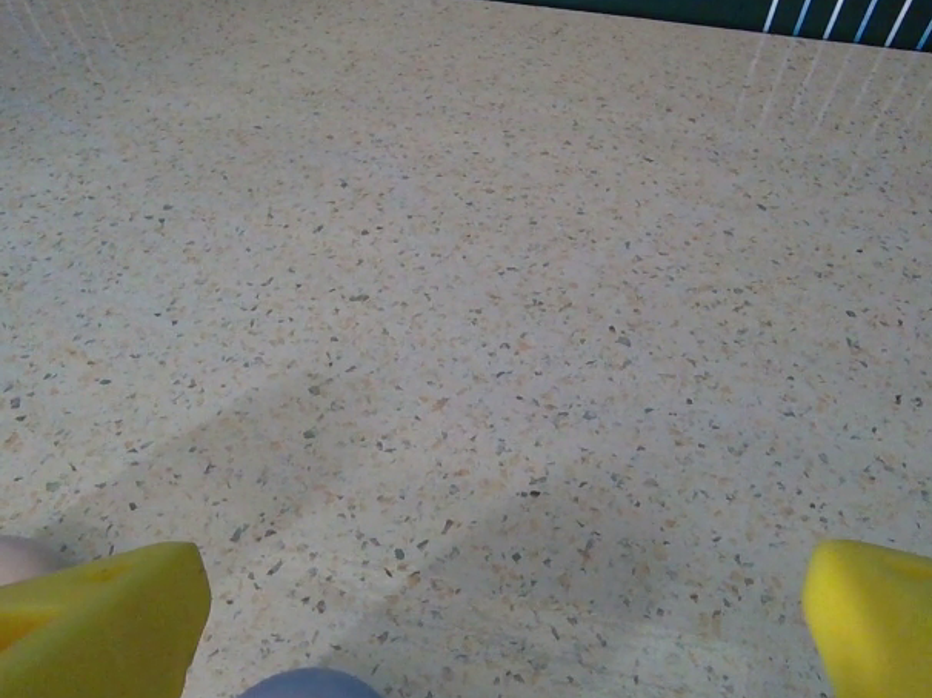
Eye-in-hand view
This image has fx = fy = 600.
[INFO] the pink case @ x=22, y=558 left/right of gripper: Left.
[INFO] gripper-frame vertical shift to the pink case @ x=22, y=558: Down by 0.043 m.
